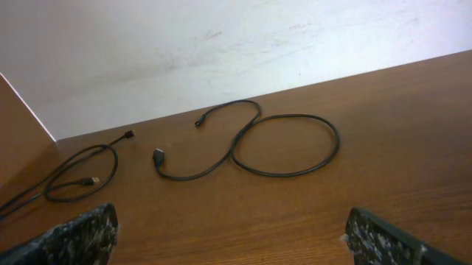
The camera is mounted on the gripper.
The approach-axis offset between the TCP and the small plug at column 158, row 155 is 32.1cm.
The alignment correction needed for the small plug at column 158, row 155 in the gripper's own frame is 15.0cm to the left and 16.8cm down.
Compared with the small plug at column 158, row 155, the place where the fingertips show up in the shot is lower.
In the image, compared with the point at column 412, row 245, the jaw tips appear higher.
